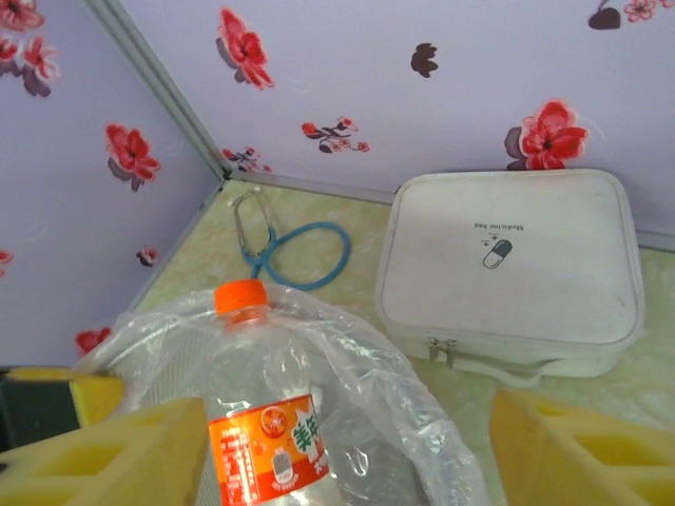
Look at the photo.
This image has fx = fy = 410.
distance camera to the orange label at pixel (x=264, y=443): 194 mm
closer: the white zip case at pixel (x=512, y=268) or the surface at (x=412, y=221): the white zip case at pixel (x=512, y=268)
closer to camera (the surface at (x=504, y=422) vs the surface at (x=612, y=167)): the surface at (x=504, y=422)
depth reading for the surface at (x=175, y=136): 764 mm
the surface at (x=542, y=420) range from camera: 74 mm
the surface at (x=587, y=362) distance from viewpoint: 392 mm
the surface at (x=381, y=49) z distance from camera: 479 mm
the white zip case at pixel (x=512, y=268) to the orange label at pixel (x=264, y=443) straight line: 329 mm
